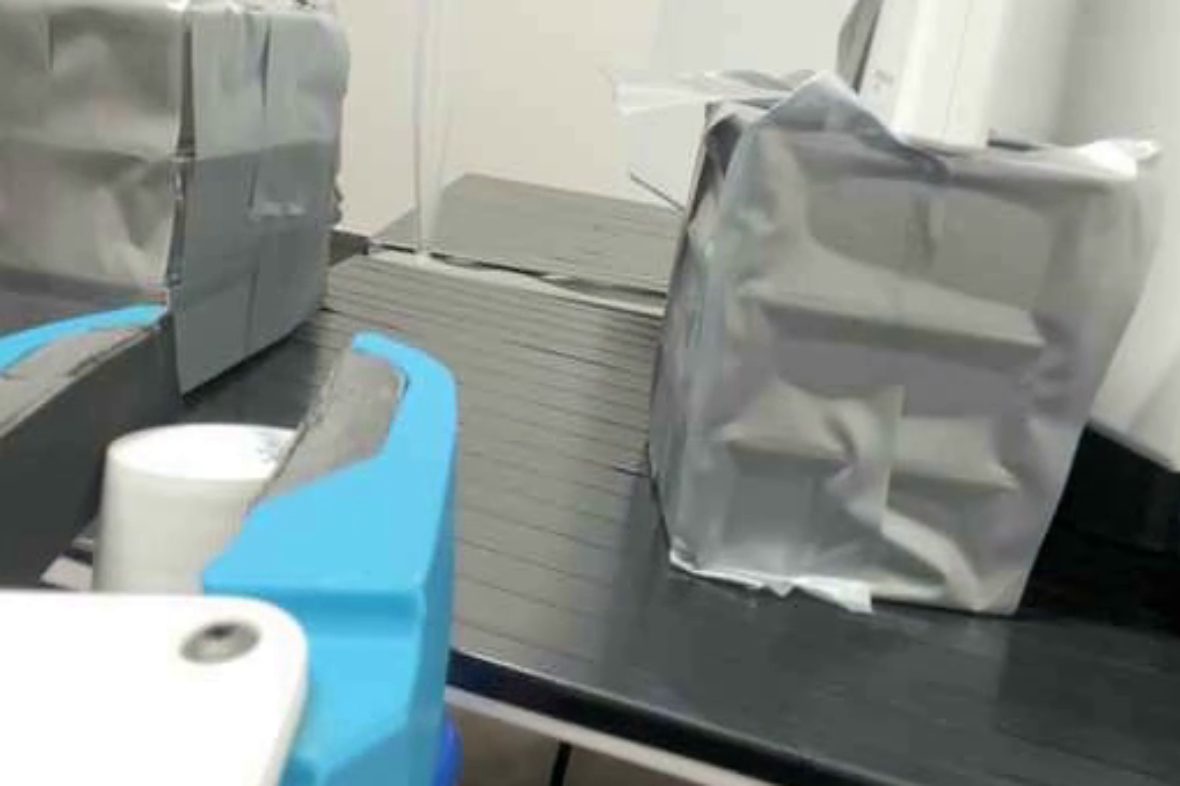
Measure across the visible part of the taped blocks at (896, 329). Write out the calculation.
Real size ≈ 11.2 cm
Edge pixels: (839, 603), (935, 143)
Size in the image = √((935 - 839)² + (603 - 143)²) = 470 px
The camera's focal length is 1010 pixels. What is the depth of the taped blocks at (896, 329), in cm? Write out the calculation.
Depth = focal length × real size / size in the image = 1010 × 11.2 / 470 = 24.1 cm
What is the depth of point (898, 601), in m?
0.25
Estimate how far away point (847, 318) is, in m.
0.23
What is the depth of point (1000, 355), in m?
0.23
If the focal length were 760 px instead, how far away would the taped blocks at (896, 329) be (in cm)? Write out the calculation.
Depth = focal length × real size / size in the image = 760 × 11.2 / 470 = 18.1 cm
